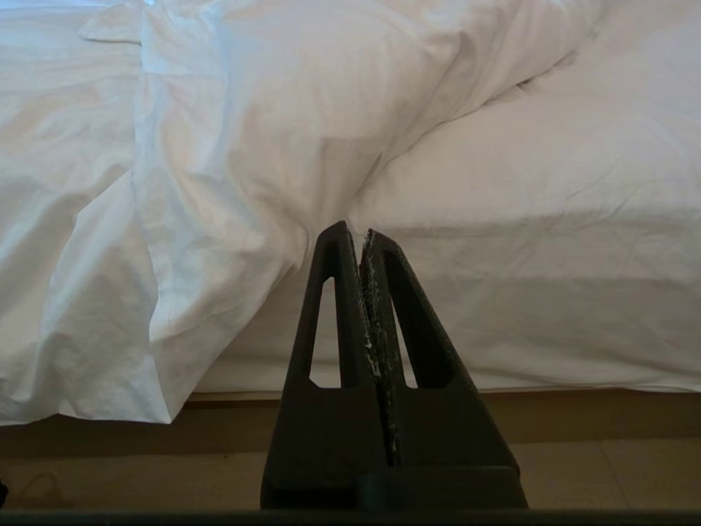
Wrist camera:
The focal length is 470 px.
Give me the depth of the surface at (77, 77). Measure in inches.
17.1 inches
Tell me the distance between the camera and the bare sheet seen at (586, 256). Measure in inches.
16.8 inches
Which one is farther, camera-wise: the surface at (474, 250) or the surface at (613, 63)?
the surface at (613, 63)
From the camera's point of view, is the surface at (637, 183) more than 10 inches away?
yes
